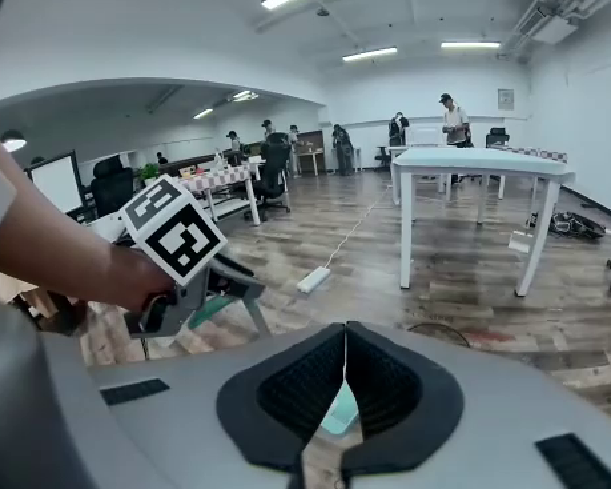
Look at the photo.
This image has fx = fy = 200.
Please identify which of the spot at (370, 277) and the spot at (286, 216) is nearest the camera.
A) the spot at (370, 277) B) the spot at (286, 216)
A
Kindly provide the distance between the spot at (523, 303) and the spot at (330, 292).
A) 0.66 m B) 1.15 m
B
Is the spot at (330, 292) or the spot at (341, 87) the nearer one?
A) the spot at (341, 87) B) the spot at (330, 292)
B
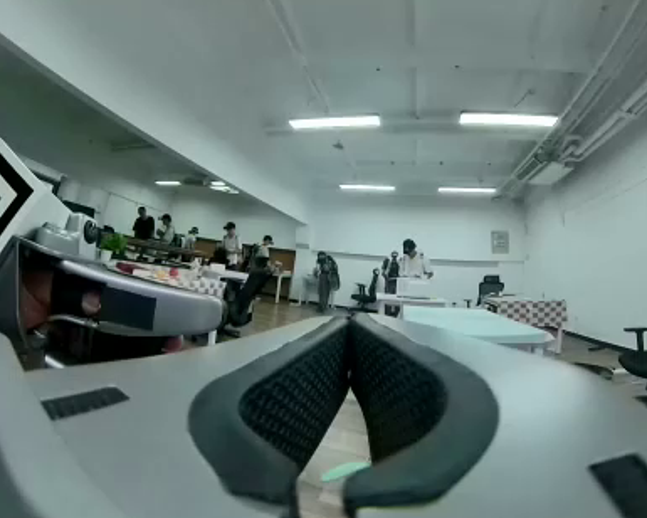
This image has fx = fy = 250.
Please identify which of the spot at (501, 153) and the spot at (436, 66) is nearest the camera.
A) the spot at (436, 66) B) the spot at (501, 153)
A
Kindly provide the distance between the spot at (370, 244) and the spot at (331, 7).
A) 5.10 m B) 2.39 m C) 1.11 m
A
Is the spot at (296, 286) or the spot at (232, 278) the nearer one?
A) the spot at (296, 286) B) the spot at (232, 278)
B
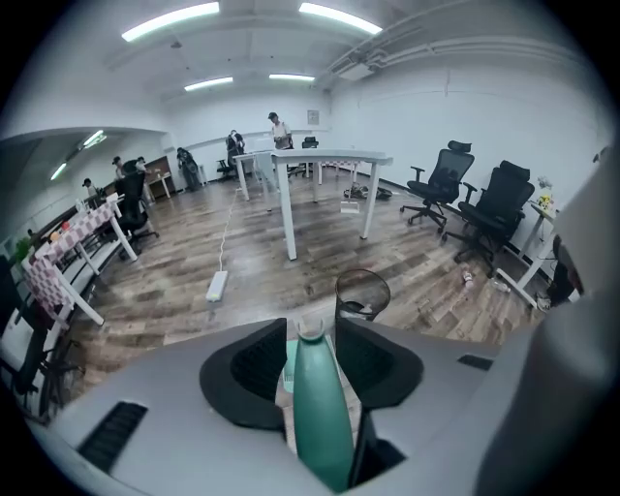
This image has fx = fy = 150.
Please identify which of the spot at (211, 153) and the spot at (378, 139) is nearest the camera.
A) the spot at (378, 139) B) the spot at (211, 153)
A
Kindly provide the distance between the spot at (395, 137) and the spot at (378, 139).
A) 0.56 m B) 1.10 m C) 4.31 m D) 2.18 m
A
Is the spot at (184, 190) or the spot at (308, 226) the nearer one?
A) the spot at (184, 190) B) the spot at (308, 226)
B
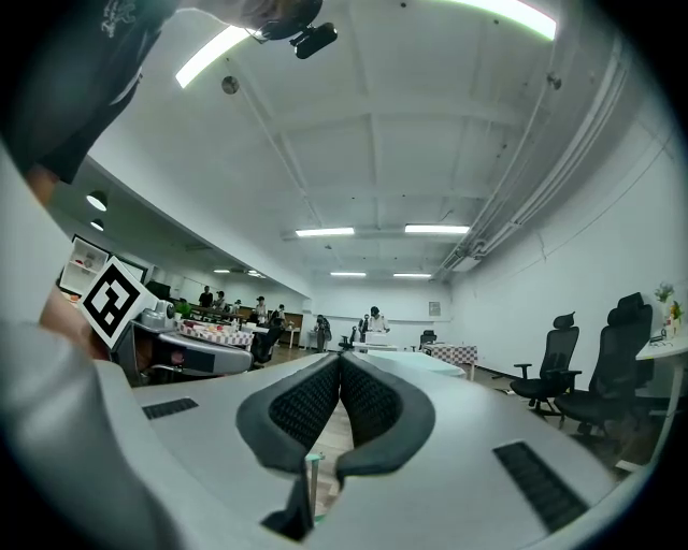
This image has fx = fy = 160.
Please identify which of the spot at (474, 314) and the spot at (385, 300) is nearest the camera.
A) the spot at (385, 300) B) the spot at (474, 314)
B
Kindly provide the distance between the spot at (266, 298) and the spot at (469, 203).
A) 2.82 m B) 4.49 m C) 7.13 m
C
Is the spot at (469, 203) or the spot at (340, 260) the nearer one?
A) the spot at (340, 260) B) the spot at (469, 203)
B
